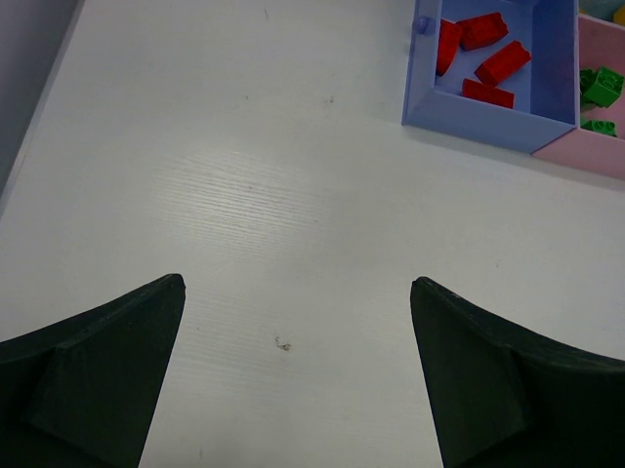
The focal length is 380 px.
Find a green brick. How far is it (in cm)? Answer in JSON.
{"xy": [604, 90], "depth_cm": 43.2}
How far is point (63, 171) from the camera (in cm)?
36.8
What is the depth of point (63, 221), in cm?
35.8
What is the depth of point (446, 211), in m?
0.42
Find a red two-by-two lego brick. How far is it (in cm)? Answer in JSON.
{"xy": [509, 60], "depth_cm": 45.2}
